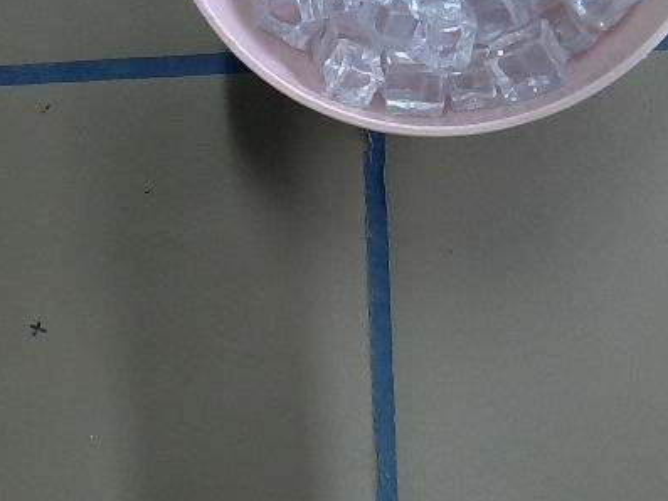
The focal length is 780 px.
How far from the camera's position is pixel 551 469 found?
0.369 meters

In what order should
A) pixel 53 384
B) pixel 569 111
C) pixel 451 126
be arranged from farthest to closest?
pixel 53 384 > pixel 569 111 > pixel 451 126

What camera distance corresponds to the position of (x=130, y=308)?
1.246ft

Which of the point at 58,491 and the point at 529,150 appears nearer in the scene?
the point at 529,150

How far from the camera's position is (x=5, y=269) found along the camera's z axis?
0.383 m

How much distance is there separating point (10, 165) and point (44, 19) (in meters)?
0.074

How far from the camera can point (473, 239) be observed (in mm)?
366

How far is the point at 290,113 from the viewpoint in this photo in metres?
0.370

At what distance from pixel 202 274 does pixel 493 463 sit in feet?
0.533

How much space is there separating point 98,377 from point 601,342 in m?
0.239

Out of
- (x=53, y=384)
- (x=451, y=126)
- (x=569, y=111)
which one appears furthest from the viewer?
(x=53, y=384)

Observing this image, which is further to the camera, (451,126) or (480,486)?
(480,486)

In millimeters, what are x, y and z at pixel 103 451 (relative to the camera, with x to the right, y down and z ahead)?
(-112, 97, 384)

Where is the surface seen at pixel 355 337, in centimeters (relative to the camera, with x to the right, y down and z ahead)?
(1.0, 4.1, 37.2)

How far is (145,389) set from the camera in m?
0.381

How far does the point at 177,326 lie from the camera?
37.9 cm

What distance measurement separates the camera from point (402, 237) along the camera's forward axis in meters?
0.368

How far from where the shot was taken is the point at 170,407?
15.00 inches

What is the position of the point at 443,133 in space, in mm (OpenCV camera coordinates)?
(38, -41, 270)

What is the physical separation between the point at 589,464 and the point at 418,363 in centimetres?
9.0

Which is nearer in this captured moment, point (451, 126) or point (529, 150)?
point (451, 126)

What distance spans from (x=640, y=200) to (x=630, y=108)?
4.3 cm

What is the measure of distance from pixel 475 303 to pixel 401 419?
0.065 meters
